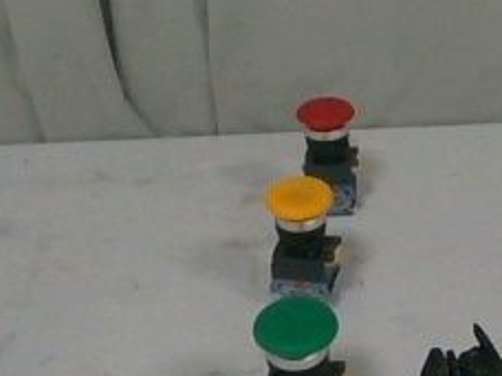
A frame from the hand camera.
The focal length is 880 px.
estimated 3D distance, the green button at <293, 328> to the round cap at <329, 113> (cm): 21
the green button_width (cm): 4
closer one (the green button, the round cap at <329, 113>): green button
